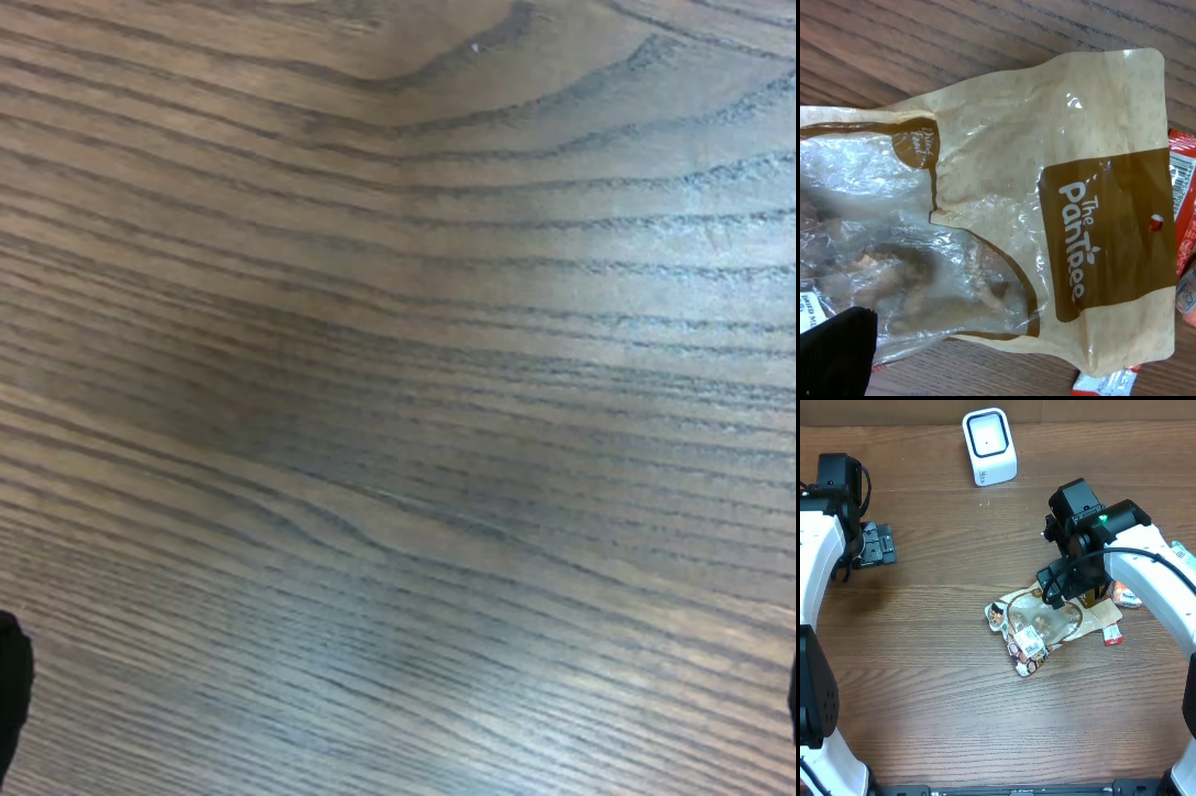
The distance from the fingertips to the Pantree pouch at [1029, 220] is 2 inches.
